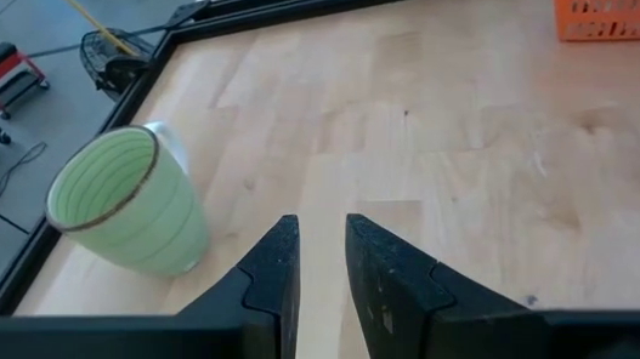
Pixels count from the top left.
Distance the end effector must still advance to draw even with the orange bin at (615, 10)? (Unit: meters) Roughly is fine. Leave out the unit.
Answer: 0.22
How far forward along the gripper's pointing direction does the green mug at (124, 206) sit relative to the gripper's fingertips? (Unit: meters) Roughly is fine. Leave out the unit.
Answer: 0.11
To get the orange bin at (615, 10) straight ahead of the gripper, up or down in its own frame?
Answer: up
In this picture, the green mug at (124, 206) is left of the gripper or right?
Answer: left
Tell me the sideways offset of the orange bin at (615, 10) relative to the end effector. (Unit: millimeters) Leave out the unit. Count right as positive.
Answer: 242
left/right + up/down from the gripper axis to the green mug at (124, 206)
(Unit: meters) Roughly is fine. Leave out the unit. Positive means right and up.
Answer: [-0.11, -0.05]
